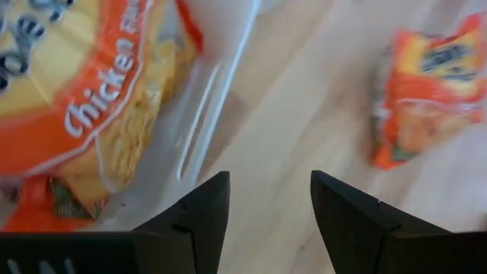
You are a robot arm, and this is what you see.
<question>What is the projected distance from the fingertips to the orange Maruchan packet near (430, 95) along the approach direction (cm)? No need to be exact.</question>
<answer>In the pointing direction, the distance still to close between the jaws and the orange Maruchan packet near (430, 95) is 10 centimeters.</answer>
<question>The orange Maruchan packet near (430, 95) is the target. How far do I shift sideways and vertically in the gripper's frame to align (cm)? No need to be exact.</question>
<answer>To center the orange Maruchan packet near (430, 95) on the tool axis, the gripper moves 14 centimeters right and 2 centimeters up.</answer>
